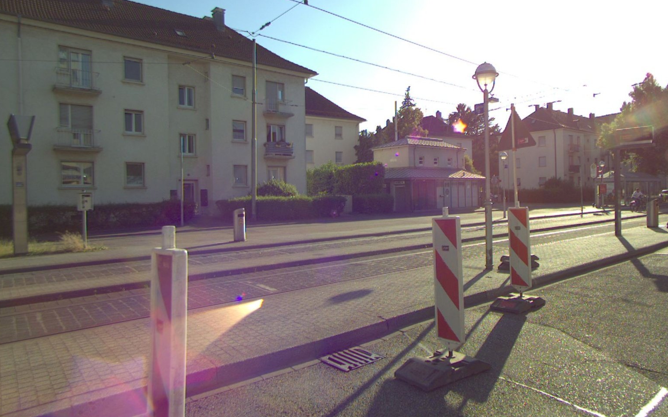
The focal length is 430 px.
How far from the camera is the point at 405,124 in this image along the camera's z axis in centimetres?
6351

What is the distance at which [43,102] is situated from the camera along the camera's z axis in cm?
2211

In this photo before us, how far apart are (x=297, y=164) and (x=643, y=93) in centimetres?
4454

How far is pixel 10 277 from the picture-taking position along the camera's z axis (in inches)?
363

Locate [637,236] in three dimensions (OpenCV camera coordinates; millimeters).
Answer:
(8750, 781, 12107)

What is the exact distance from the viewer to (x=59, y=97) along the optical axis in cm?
2251

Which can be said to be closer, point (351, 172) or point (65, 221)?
point (65, 221)

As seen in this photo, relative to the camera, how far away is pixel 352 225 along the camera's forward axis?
20806 millimetres

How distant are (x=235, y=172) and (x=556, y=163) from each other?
49.3 metres

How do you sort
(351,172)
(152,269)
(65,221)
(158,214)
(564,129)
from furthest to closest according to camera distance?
1. (564,129)
2. (351,172)
3. (158,214)
4. (65,221)
5. (152,269)

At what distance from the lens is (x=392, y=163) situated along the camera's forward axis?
3718 cm

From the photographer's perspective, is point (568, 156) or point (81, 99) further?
point (568, 156)

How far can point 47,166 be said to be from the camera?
22283 millimetres

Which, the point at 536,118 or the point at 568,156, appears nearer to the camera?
the point at 568,156

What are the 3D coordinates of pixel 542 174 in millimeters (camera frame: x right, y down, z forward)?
(30430, -4839, 61440)

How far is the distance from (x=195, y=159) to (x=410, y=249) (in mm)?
19656

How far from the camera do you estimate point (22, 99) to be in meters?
21.6

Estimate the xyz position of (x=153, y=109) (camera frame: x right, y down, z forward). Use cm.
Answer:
(-1050, -554, 2532)

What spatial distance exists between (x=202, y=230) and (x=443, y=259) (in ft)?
44.6

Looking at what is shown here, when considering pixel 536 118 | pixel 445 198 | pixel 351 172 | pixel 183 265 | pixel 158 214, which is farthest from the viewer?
pixel 536 118

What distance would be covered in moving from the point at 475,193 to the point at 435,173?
19.4 feet

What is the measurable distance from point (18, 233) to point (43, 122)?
6.55m

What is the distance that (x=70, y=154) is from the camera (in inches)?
901
